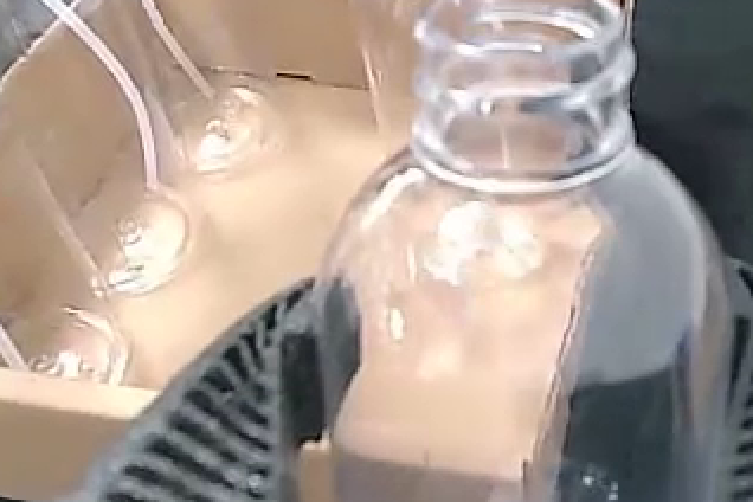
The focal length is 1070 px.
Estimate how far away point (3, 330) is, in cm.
24.0
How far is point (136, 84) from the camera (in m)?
0.281
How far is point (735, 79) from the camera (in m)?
0.323
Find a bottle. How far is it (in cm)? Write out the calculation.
Pixel: (524, 320)
Edges: (318, 333), (730, 333)
Size in pixels = 730 - 318 = 412 px
Actual size: about 4.3 cm
Depth = focal length * actual size / size in pixels = 1070 * 4.3 / 412 = 11.2 cm
